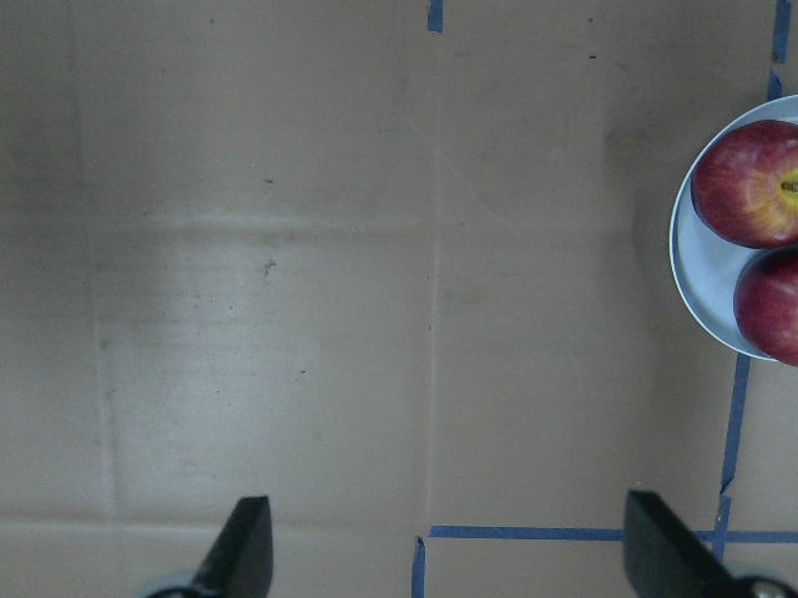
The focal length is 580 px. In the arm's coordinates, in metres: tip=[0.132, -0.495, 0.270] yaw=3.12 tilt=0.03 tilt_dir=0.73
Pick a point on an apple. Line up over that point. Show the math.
Apple: at (743, 183)
Going straight down, the gripper lands at: (426, 337)
Error right in the image ≈ 0.189 m
Error up in the image ≈ 0.103 m
Image right, in the arm's axes = (cos(yaw), sin(yaw)) = (cos(3.12), sin(3.12)) = (-1.000, 0.022)
Image up, in the arm's axes = (-sin(yaw), cos(yaw)) = (-0.022, -1.000)
Move = error right × image right + error up × image up = 0.189 × (-1.000, 0.022) + 0.103 × (-0.022, -1.000) = (-0.191, -0.099) m
Goal = tip + move = (0.132, -0.495) + (-0.191, -0.099) = (-0.059, -0.594) m
Distance to move = √((-0.191)² + (-0.099)²) = 0.215 m
Already lined up (within 0.02 m)? 0.215 ≥ 0.02, so no
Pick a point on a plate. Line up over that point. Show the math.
Plate: at (707, 264)
Going straight down, the gripper lands at: (426, 337)
Error right in the image ≈ 0.202 m
Error up in the image ≈ 0.051 m
Image right, in the arm's axes = (cos(yaw), sin(yaw)) = (cos(3.12), sin(3.12)) = (-1.000, 0.022)
Image up, in the arm's axes = (-sin(yaw), cos(yaw)) = (-0.022, -1.000)
Move = error right × image right + error up × image up = 0.202 × (-1.000, 0.022) + 0.051 × (-0.022, -1.000) = (-0.203, -0.047) m
Goal = tip + move = (0.132, -0.495) + (-0.203, -0.047) = (-0.071, -0.542) m
Distance to move = √((-0.203)² + (-0.047)²) = 0.208 m
Already lined up (within 0.02 m)? 0.208 ≥ 0.02, so no
